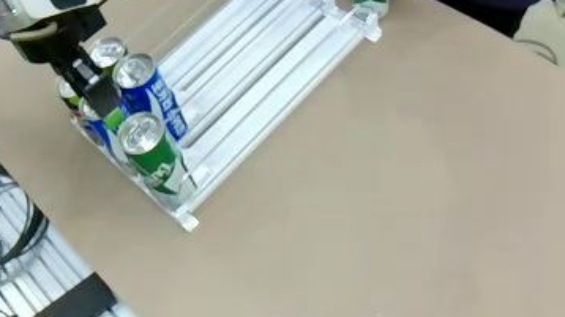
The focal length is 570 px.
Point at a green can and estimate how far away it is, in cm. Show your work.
Position in the image: (147, 145)
Edges: (134, 166), (174, 145)
Size in pixels = sqrt((174 - 134)**2 + (166 - 145)**2) = 45 px
Physical size ~ 4.7 cm
Distance from the camera = focal length * physical size / size in pixels = 570 * 4.7 / 45 = 59.5 cm
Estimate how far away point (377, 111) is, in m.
0.71
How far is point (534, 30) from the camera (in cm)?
175.6
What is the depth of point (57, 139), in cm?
81.6
